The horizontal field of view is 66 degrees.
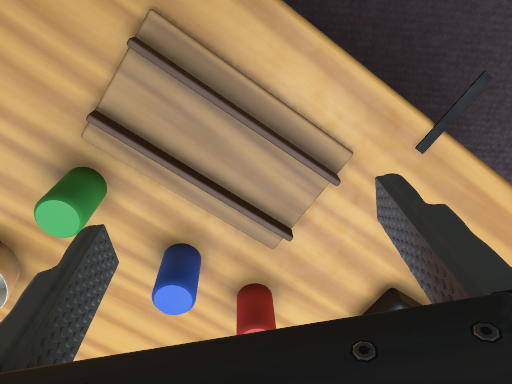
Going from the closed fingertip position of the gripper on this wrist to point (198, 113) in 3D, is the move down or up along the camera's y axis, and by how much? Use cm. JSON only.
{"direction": "up", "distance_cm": 10.8}

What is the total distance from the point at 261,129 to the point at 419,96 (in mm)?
949

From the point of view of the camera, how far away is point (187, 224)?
0.56 meters

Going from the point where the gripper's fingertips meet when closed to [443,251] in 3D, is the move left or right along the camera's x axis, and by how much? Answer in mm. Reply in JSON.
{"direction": "right", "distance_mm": 57}

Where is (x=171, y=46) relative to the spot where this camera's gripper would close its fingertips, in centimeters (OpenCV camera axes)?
(-9.0, -17.7, 28.6)

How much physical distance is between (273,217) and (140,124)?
0.21 meters

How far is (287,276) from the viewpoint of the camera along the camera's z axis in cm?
60.3

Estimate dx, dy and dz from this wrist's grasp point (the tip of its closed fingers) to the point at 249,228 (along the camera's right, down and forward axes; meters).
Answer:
(-0.003, 0.039, 0.391)

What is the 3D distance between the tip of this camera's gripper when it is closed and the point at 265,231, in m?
0.40

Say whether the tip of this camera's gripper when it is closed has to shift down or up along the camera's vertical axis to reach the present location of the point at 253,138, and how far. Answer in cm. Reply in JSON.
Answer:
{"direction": "up", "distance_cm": 7.9}

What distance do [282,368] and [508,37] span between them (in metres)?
1.42

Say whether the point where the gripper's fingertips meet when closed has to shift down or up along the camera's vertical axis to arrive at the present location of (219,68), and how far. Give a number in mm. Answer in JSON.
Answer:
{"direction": "up", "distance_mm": 156}

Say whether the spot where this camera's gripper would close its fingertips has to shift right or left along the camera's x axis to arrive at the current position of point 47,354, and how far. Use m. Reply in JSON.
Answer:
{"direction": "left", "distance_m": 0.053}

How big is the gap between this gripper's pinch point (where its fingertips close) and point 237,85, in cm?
33.7

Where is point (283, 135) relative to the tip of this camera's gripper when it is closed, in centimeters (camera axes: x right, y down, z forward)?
(4.0, -8.3, 33.6)

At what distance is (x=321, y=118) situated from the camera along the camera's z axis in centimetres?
50.1

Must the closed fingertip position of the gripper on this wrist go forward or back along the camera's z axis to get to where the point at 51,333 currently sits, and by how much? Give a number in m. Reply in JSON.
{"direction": "back", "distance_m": 0.050}

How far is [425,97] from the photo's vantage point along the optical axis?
124.3 cm

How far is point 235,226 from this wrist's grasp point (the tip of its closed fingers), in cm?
39.1

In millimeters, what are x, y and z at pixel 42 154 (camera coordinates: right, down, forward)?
(-273, -48, 506)
